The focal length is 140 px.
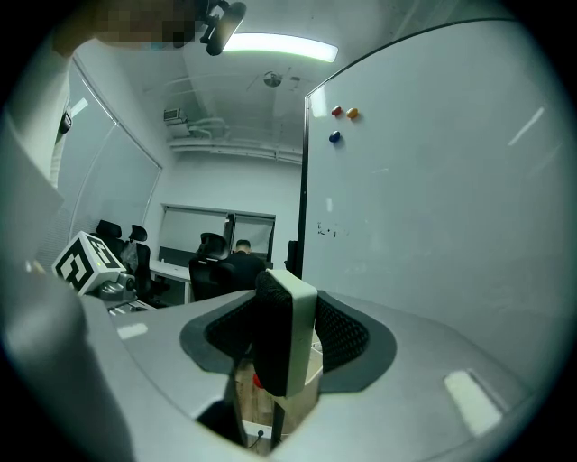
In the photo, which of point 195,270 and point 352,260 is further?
point 195,270

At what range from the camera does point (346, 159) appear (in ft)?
0.801

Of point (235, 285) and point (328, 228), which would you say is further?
point (235, 285)

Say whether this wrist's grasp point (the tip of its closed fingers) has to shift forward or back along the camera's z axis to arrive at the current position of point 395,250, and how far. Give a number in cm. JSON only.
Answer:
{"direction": "forward", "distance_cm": 4.8}

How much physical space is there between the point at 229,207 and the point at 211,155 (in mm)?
1168

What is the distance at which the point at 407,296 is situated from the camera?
12.9 centimetres

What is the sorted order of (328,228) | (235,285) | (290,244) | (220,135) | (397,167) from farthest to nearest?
1. (220,135)
2. (235,285)
3. (290,244)
4. (328,228)
5. (397,167)

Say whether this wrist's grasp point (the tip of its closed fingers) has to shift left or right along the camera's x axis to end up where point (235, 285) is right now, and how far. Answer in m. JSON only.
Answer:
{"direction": "left", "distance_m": 0.369}

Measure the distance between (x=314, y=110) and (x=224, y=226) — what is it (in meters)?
2.201

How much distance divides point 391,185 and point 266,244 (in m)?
2.295

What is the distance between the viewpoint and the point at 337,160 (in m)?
0.262

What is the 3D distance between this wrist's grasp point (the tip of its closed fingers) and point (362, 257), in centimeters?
14.5

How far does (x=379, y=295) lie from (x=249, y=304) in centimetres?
17.4

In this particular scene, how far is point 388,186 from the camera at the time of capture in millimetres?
176

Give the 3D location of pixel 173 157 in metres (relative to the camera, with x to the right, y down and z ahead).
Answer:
(-2.255, -1.382, 2.017)

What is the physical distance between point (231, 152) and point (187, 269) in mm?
1997

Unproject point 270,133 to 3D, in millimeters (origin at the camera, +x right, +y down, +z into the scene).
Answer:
(-350, -1859, 2343)

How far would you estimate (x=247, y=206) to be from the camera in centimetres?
221.0

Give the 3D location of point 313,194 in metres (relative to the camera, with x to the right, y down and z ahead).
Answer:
(0.055, -0.076, 0.300)

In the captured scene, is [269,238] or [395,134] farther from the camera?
[269,238]

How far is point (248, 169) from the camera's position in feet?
7.544

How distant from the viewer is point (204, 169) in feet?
7.152

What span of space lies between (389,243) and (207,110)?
10.549ft

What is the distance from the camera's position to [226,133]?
1.956m

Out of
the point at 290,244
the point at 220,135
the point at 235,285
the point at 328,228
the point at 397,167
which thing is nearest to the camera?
the point at 397,167

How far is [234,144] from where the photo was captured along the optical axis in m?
1.991

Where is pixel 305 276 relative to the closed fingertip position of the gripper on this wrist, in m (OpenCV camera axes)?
(0.041, 0.047, 0.165)
